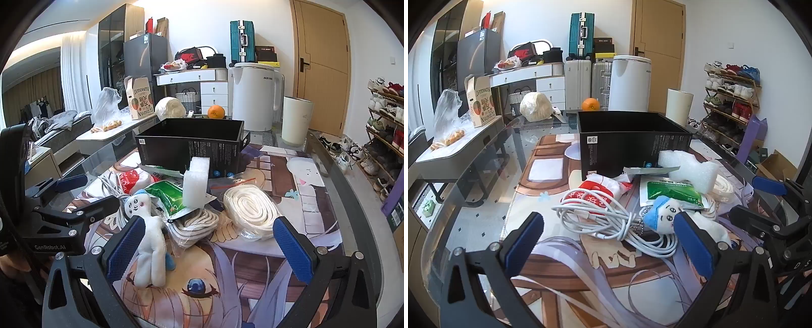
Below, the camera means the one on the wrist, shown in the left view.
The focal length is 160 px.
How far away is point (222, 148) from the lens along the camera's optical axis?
217 mm

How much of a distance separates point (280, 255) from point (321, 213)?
102 millimetres

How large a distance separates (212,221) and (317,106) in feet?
7.993

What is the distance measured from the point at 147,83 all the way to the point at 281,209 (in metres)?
1.288

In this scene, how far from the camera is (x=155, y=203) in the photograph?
0.182m

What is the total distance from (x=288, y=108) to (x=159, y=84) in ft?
6.649

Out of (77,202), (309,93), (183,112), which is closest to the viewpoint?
(77,202)

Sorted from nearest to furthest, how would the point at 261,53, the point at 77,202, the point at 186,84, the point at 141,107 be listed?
1. the point at 77,202
2. the point at 141,107
3. the point at 261,53
4. the point at 186,84

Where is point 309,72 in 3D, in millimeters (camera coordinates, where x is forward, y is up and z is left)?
(1467, 1418, -1381)

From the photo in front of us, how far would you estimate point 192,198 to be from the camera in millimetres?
152

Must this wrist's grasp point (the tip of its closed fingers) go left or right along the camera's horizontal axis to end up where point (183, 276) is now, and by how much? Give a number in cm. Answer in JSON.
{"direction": "left", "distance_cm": 2.7}

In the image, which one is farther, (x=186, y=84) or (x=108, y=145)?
(x=186, y=84)

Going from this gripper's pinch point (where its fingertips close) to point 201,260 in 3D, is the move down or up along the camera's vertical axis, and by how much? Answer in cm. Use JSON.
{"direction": "down", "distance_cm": 5.3}

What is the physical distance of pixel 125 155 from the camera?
35.7cm

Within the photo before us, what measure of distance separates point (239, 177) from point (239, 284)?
5.97 inches

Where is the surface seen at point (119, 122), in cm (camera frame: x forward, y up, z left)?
(97.0, 39.1, 67.2)

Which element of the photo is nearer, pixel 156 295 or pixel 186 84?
pixel 156 295

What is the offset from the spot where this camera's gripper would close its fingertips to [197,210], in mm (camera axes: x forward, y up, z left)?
(40, -3, 15)

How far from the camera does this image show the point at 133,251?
0.269 ft

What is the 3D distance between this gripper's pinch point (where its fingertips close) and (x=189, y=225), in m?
0.040

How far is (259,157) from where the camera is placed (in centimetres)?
32.3

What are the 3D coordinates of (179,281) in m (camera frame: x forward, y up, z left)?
(0.124, -0.105, 0.030)

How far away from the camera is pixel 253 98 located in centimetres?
42.4

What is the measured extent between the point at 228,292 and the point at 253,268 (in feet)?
0.122

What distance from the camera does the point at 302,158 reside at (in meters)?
0.319

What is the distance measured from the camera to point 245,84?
0.406 m

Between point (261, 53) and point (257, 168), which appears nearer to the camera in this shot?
point (257, 168)
